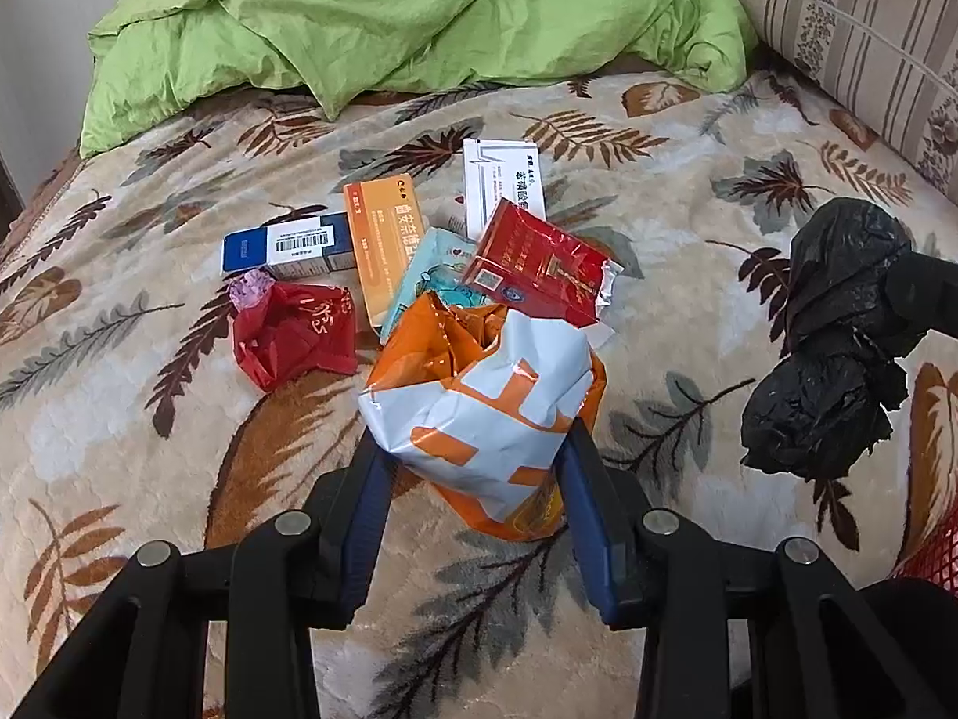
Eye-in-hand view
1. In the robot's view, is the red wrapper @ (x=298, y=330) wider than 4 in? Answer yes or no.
No.
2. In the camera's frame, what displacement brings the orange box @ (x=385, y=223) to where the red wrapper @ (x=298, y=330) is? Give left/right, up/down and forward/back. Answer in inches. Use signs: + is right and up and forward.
[-1.6, -2.6, -1.6]
